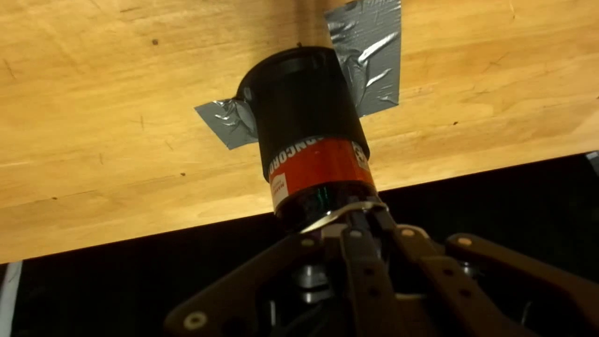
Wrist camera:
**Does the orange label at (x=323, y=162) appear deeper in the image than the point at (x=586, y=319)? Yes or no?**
Yes.

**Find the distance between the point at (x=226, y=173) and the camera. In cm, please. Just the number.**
38.2

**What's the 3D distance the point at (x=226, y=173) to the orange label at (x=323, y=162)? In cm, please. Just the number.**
19.7

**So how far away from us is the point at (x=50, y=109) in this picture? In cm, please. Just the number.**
24.7

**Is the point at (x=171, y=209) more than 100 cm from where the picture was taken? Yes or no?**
No.

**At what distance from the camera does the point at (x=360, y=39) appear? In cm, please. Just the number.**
24.0

